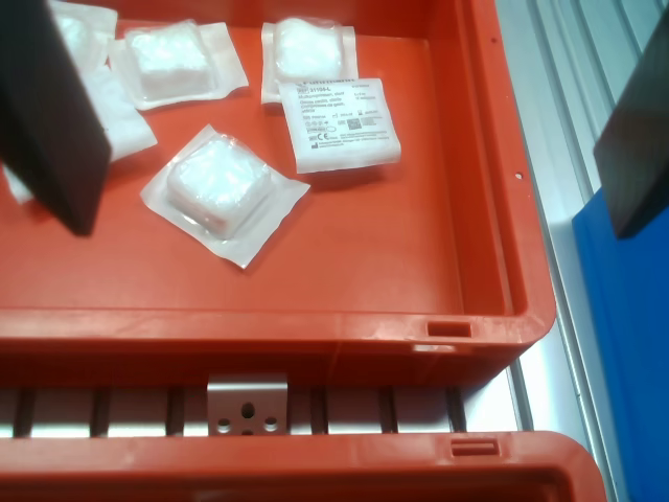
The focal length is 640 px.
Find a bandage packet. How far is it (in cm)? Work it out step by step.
Location: (214, 190)
Opposite edges: (192, 237), (251, 152)
Span in pixels = √((251 - 192)² + (237 - 152)²) = 103 px
Actual span ≈ 6.5 cm
Distance = focal length × actual span / span in pixels = 640 × 6.5 / 103 = 40.4 cm
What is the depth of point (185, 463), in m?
0.268
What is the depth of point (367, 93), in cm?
43.2
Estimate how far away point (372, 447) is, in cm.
27.8
